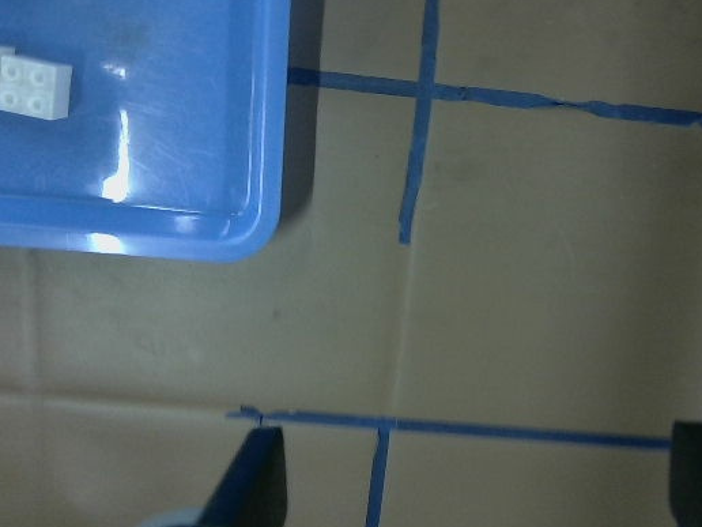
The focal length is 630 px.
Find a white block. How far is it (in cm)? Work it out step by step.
Pixel: (30, 83)
Edge pixels: (21, 115), (33, 59)
Size in pixels = √((33 - 21)² + (115 - 59)²) = 57 px
Physical size ≈ 3.4 cm
Distance = focal length × physical size / size in pixels = 630 × 3.4 / 57 = 37.6 cm
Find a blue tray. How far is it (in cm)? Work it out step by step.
Pixel: (268, 86)
Edge pixels: (19, 72), (286, 72)
Size in pixels = 286 - 19 = 267 px
Physical size ≈ 15.8 cm
Distance = focal length × physical size / size in pixels = 630 × 15.8 / 267 = 37.3 cm
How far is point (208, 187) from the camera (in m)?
0.410
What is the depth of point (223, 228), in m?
0.403
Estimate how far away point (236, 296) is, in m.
0.429
